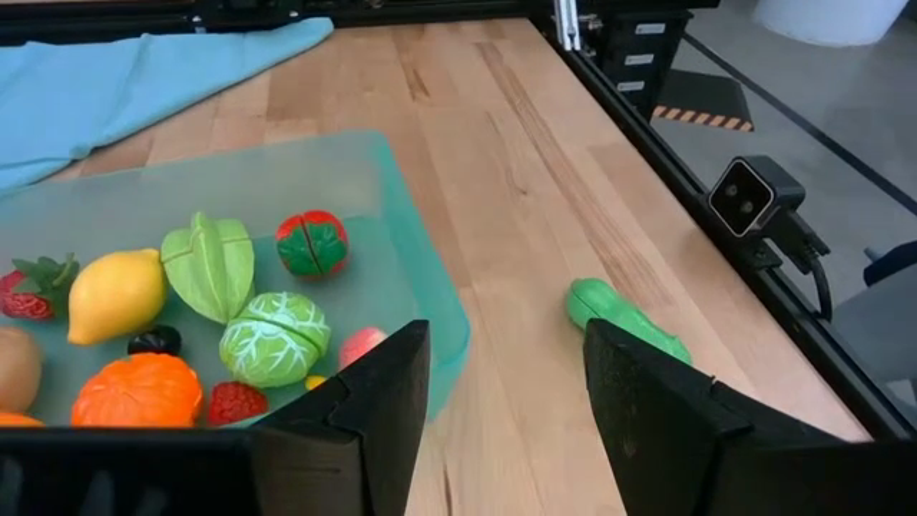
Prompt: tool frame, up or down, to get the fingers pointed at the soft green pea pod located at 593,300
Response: down

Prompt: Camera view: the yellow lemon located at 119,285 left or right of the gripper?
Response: left

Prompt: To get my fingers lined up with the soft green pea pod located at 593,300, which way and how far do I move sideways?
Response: 2.6 inches right

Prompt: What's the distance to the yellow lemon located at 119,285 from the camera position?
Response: 9.9 inches

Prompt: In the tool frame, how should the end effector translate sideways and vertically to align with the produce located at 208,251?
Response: 6.2 inches left, then 1.1 inches down

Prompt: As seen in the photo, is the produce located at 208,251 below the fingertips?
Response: no

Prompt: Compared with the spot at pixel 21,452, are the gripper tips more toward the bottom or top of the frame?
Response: top

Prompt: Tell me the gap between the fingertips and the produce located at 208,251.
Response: 8.8 inches

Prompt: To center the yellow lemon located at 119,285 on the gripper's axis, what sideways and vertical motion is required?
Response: 7.8 inches left, then 1.7 inches down

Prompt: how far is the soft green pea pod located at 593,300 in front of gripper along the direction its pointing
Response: 5.9 inches

